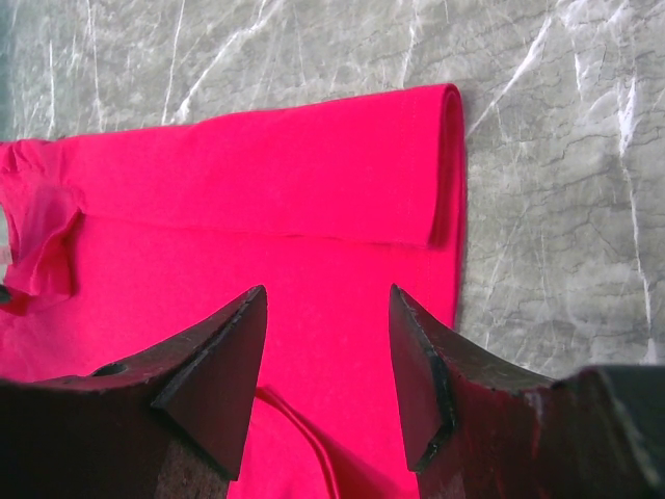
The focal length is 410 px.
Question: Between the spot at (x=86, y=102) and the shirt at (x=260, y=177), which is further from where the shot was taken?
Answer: I think the spot at (x=86, y=102).

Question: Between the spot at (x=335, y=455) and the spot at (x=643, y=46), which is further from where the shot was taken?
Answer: I think the spot at (x=335, y=455).

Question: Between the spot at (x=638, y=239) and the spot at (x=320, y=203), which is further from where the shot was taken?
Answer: I think the spot at (x=320, y=203).

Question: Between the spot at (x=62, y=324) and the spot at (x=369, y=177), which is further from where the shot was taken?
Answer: I think the spot at (x=62, y=324).

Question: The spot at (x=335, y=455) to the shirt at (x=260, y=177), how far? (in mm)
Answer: It's about 186 mm.

